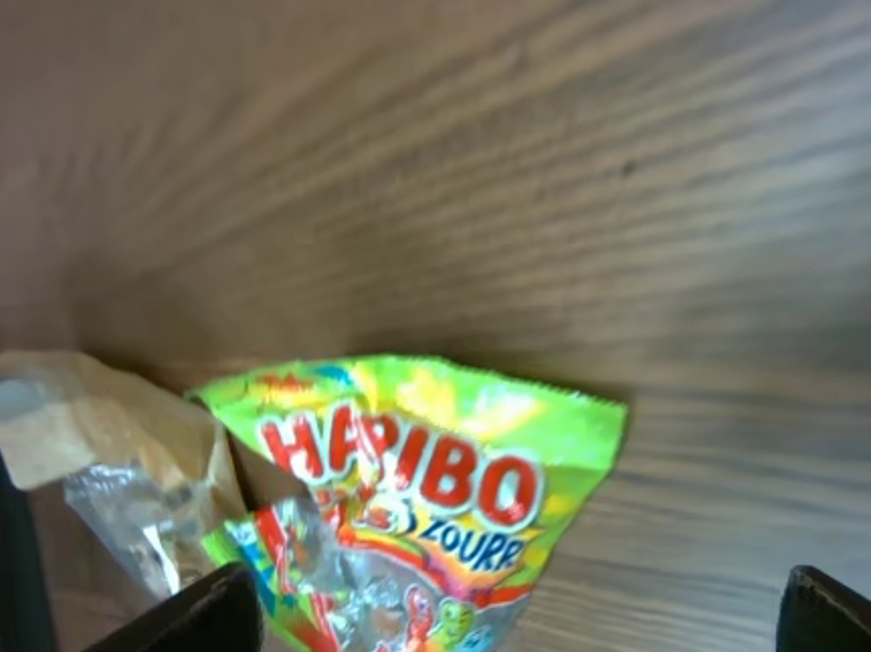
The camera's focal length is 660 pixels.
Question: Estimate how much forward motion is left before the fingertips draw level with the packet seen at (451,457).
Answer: 11.6 cm

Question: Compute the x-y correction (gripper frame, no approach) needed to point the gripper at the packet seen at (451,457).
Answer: left: 2.2 cm, then down: 5.0 cm

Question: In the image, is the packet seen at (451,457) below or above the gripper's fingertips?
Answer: above

